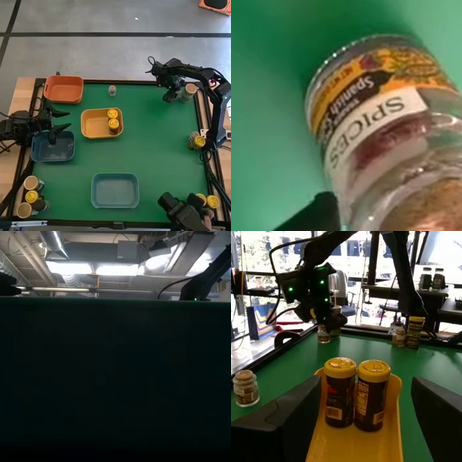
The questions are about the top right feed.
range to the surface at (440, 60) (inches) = 5.6
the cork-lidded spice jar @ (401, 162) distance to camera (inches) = 3.8
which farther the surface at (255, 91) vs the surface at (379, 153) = surface at (255, 91)
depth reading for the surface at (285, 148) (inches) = 5.8
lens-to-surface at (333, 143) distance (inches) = 4.5
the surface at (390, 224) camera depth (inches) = 3.6
